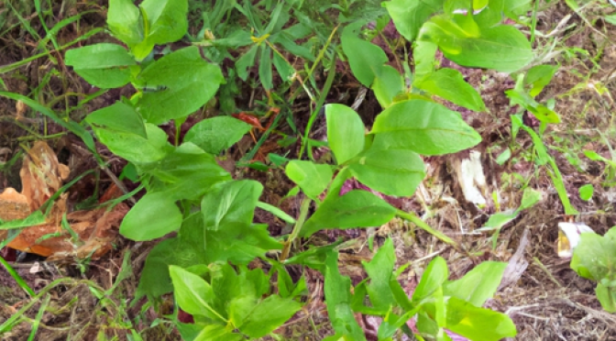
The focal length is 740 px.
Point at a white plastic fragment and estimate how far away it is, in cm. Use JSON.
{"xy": [472, 178], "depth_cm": 57.6}
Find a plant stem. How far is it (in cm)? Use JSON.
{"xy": [296, 227], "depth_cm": 48.5}
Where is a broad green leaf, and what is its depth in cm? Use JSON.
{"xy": [479, 44], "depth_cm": 47.2}
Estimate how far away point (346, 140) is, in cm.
44.6
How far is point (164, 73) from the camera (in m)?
0.46
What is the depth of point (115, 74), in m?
0.47
